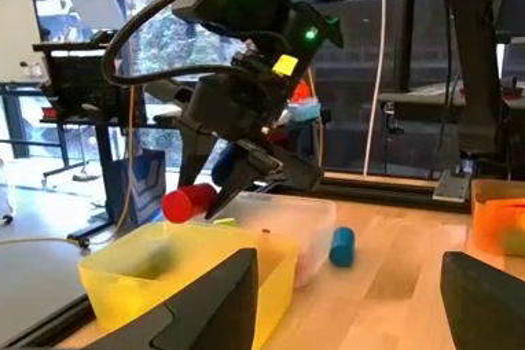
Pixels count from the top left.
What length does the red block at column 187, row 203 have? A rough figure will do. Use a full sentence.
The physical length of the red block at column 187, row 203 comes to roughly 54 millimetres.
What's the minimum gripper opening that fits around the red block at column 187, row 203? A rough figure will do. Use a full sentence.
A gripper closing on the red block at column 187, row 203 needs an opening of about 29 millimetres.
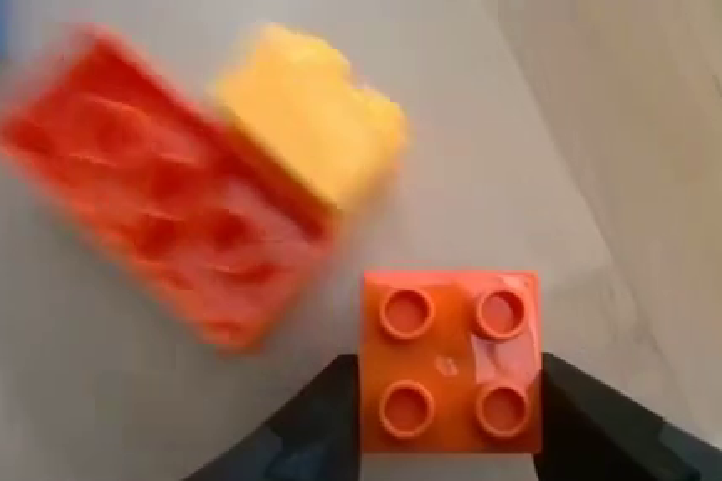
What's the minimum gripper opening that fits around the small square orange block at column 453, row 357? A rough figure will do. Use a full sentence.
A gripper closing on the small square orange block at column 453, row 357 needs an opening of about 31 millimetres.
